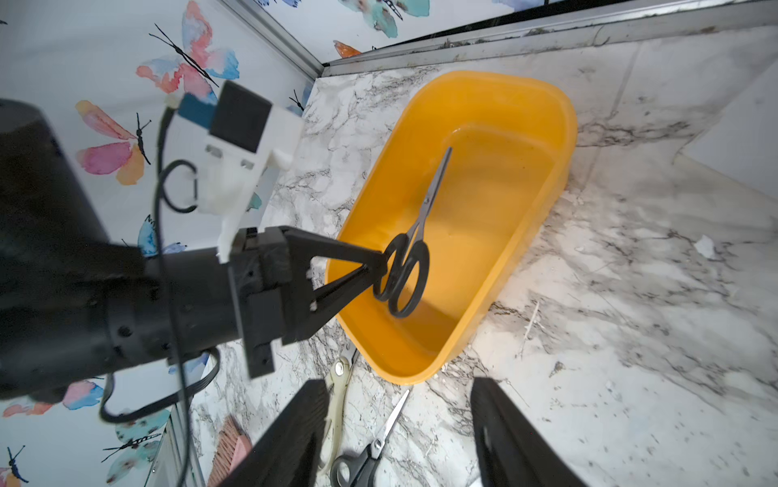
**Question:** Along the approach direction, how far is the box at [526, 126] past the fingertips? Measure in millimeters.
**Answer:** Approximately 204 mm.

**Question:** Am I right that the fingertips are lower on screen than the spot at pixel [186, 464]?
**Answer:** No.

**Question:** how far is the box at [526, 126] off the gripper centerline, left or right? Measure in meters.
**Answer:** 0.122 m right.

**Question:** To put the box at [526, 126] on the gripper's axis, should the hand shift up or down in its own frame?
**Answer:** Up.

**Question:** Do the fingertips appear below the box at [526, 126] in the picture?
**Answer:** Yes.

